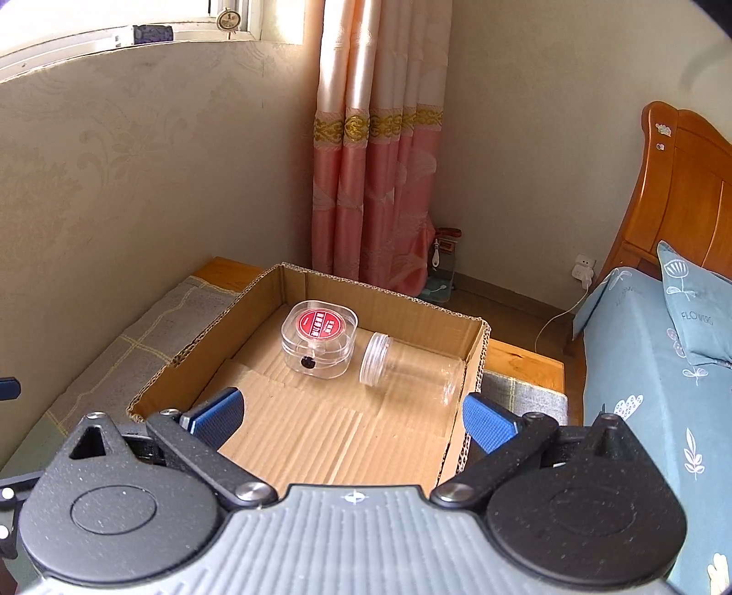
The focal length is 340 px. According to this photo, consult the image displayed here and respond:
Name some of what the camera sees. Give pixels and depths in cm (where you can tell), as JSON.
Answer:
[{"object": "clear jar", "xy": [412, 373]}, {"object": "box", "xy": [211, 353], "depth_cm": 31.8}, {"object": "clear case", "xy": [318, 339]}]

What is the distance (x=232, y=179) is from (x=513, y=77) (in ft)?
3.31

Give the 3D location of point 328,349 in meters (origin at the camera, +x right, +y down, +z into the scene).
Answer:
(-0.024, 0.035, 0.334)

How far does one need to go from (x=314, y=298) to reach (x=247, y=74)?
393 millimetres

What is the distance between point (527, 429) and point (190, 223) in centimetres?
51.6

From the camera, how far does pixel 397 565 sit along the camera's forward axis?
39 millimetres

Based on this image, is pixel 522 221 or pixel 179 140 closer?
pixel 179 140

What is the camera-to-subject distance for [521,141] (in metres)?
0.99

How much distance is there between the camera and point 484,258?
4.319 feet

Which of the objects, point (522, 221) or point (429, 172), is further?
point (522, 221)

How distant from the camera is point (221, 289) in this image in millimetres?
466

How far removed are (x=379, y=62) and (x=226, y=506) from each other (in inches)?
27.62

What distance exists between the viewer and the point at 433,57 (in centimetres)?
69.6

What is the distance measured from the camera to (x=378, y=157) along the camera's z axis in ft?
2.21

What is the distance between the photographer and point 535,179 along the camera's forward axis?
1.04 meters

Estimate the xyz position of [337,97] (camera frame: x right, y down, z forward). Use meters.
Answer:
(-0.030, -0.402, 0.542)

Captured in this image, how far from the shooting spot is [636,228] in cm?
80.7

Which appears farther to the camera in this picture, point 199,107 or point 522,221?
point 522,221
